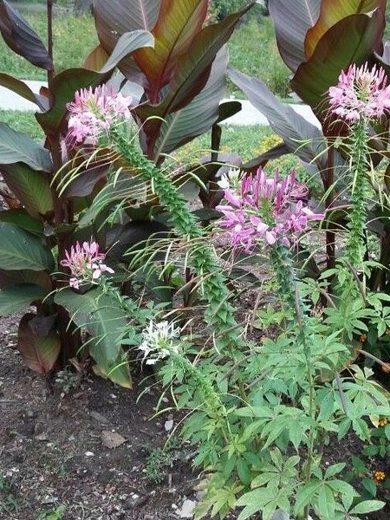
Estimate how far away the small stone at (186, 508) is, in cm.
204.5
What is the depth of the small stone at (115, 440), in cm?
227.7
